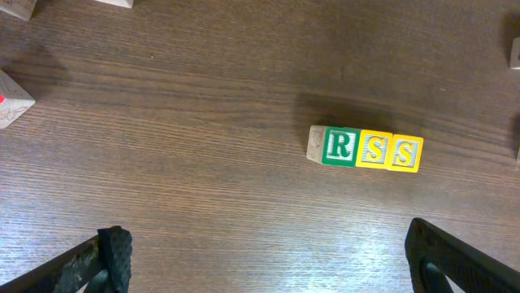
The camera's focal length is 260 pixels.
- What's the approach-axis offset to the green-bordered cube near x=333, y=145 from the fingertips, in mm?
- Ignoring sideways offset, the green-bordered cube near x=333, y=145 is ahead of the fingertips along the approach axis by 114mm.
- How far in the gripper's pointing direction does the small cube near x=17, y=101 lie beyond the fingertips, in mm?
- The approach depth from the fingertips to the small cube near x=17, y=101 is about 93mm.
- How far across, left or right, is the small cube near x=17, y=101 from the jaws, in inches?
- Centering the tool tip on the small cube near x=17, y=101 calls for a sideways translation of 6.2in left.
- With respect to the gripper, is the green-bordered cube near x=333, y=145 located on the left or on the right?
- Horizontally, the green-bordered cube near x=333, y=145 is offset from the gripper to the right.
